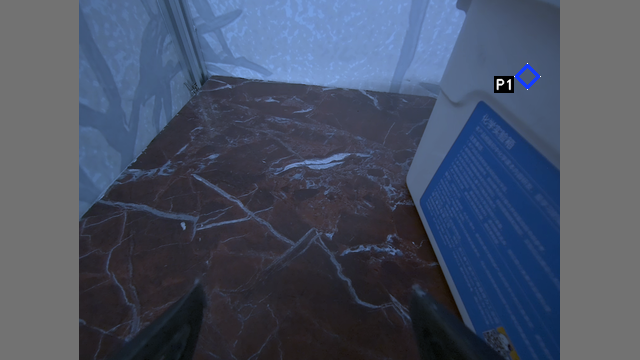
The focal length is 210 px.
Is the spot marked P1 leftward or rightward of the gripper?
right
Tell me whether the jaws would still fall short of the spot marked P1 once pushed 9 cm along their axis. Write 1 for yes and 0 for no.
0
